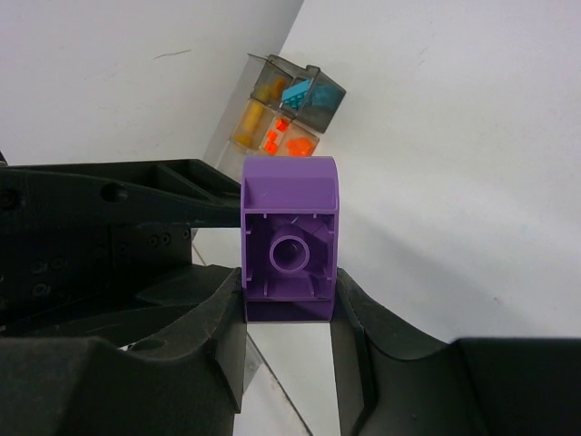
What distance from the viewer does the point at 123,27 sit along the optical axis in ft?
2.12

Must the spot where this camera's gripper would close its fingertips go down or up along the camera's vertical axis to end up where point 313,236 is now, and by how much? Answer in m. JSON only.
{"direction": "up", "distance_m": 0.018}

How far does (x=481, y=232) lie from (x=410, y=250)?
0.08 meters

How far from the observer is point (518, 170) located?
0.33 m

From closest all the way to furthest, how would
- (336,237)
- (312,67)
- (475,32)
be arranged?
1. (336,237)
2. (475,32)
3. (312,67)

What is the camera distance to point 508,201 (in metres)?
0.33

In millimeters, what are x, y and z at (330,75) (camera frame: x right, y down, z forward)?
(58, -235, 578)

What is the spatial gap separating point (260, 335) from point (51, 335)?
0.44 m

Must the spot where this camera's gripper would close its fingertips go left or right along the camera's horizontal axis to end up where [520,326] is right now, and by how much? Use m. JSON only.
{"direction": "right", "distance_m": 0.196}

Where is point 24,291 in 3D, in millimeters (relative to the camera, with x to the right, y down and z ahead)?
(-109, 28, 142)

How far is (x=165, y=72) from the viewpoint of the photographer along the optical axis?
28.07 inches

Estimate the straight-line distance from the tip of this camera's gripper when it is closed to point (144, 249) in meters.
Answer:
0.09

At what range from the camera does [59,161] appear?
0.69 meters

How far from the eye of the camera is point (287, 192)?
0.394ft

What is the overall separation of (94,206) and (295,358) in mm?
406

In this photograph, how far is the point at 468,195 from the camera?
0.36m

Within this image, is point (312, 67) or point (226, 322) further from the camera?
point (312, 67)

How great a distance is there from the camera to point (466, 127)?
15.08 inches

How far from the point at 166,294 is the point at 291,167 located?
0.09 meters

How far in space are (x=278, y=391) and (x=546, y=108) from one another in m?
0.46

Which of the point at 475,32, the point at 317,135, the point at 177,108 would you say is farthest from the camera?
the point at 177,108

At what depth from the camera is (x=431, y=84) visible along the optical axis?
1.410 ft

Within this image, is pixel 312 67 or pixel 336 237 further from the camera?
pixel 312 67

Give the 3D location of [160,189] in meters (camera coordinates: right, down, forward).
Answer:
(-0.069, -0.016, 0.183)

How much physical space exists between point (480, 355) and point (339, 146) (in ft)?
1.66

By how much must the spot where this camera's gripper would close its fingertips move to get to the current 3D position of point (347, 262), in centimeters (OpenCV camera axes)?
(6.9, 3.0, 31.2)
